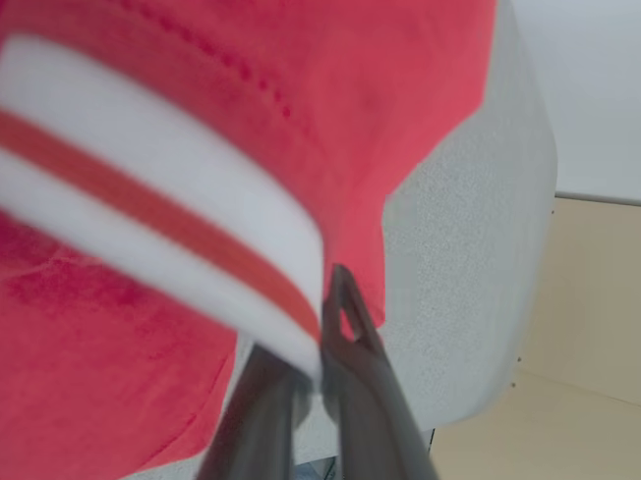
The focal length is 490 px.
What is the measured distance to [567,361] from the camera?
1226 millimetres

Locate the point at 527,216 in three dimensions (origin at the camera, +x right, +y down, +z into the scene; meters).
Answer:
(0.290, -0.031, 0.707)

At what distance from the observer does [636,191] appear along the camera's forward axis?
1.122 metres

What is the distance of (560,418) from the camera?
129.1 cm

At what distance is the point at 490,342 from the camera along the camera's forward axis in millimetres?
661

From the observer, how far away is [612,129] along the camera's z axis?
0.949m

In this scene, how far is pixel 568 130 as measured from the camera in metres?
0.983

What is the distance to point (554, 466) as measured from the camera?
1.285 m

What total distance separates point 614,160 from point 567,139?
0.119m

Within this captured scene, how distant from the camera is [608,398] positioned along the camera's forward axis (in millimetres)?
1284

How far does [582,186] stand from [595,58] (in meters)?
0.432

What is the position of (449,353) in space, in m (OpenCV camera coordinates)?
(0.151, 0.133, 0.563)

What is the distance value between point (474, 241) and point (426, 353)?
144 mm

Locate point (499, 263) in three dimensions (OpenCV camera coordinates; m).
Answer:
(0.230, 0.032, 0.638)

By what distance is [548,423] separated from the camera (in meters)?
1.302
